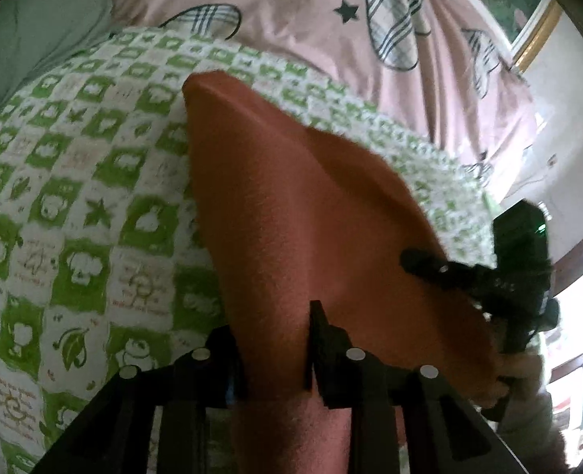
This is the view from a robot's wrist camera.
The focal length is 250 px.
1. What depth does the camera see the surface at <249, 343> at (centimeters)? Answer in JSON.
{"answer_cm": 8.9}
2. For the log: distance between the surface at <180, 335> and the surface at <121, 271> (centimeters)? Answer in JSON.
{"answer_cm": 5.3}
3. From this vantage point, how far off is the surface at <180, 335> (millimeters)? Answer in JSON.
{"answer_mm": 123}
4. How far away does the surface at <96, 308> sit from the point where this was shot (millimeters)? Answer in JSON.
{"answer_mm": 103}
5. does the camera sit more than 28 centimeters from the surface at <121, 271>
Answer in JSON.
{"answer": false}
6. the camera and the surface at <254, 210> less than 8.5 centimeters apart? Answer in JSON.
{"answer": false}
